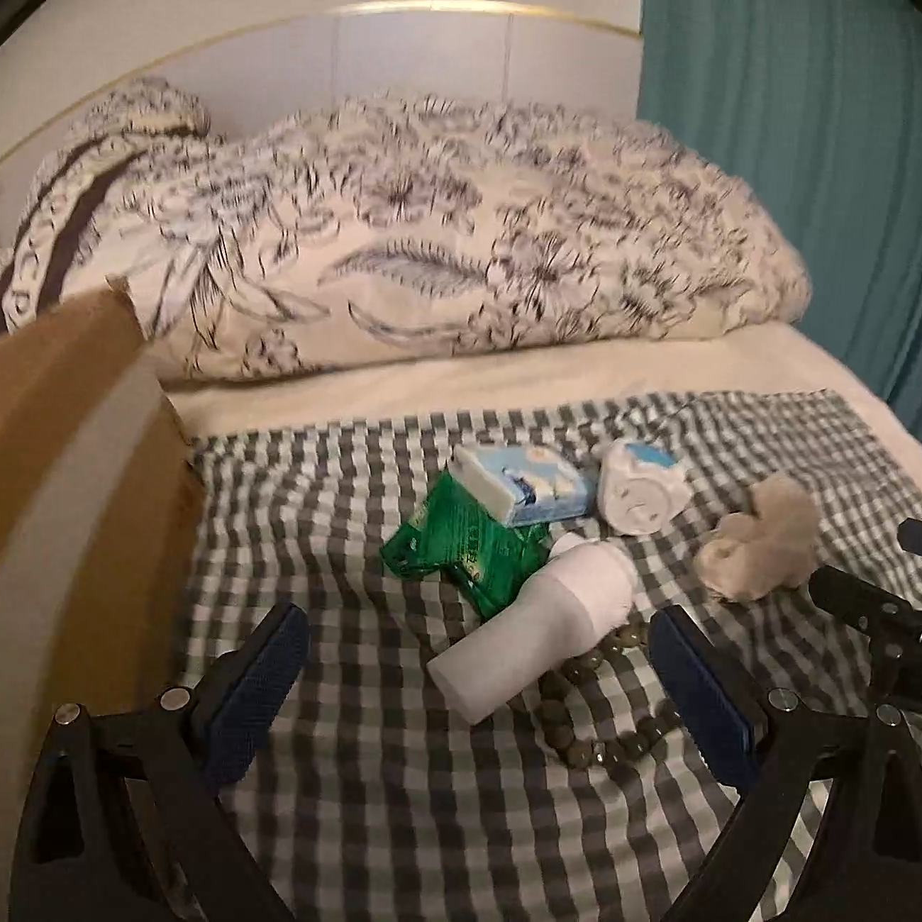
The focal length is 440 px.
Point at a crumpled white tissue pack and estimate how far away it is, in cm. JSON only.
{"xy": [640, 489], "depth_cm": 21.7}
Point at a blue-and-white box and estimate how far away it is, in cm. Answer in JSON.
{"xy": [530, 482], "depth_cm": 21.7}
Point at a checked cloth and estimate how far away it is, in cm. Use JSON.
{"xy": [367, 781], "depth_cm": 14.2}
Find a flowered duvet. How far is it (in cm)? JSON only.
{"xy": [424, 227], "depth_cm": 31.1}
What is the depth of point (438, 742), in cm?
15.8
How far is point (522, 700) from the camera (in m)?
0.174
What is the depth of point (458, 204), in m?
0.325
